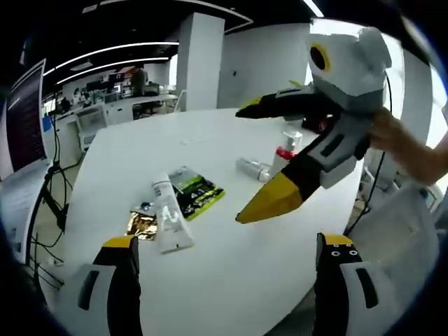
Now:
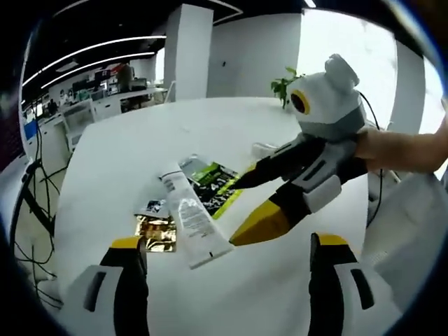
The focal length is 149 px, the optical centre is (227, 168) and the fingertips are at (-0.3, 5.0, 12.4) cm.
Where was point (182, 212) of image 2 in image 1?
[163, 213]
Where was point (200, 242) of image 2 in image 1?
[172, 236]
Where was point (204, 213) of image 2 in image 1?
[179, 216]
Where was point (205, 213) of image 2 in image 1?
[180, 215]
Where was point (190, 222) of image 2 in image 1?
[167, 221]
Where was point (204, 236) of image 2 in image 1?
[175, 232]
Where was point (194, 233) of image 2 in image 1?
[169, 228]
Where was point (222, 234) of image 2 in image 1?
[188, 233]
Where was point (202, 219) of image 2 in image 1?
[176, 219]
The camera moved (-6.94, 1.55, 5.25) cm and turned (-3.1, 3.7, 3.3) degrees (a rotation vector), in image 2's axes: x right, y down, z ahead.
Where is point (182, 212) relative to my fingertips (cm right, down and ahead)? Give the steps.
Same point in image 1: (163, 213)
Lens distortion: too large to triangulate
Depth ≈ 19.6 cm
Right of the camera ≈ -6.3 cm
Down from the camera ≈ 6.2 cm
Offset = (right, down, depth) − fingertips = (-6.3, 6.2, 19.6) − (-0.3, 5.0, 12.4) = (-6.0, 1.2, 7.2) cm
Between the fingers? no
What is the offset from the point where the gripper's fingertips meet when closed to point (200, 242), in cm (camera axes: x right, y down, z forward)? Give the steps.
Same point in image 1: (172, 236)
Lens distortion: too large to triangulate
Depth ≈ 17.1 cm
Right of the camera ≈ -3.4 cm
Down from the camera ≈ 9.5 cm
Offset = (right, down, depth) − fingertips = (-3.4, 9.5, 17.1) − (-0.3, 5.0, 12.4) = (-3.1, 4.5, 4.7) cm
Between the fingers? no
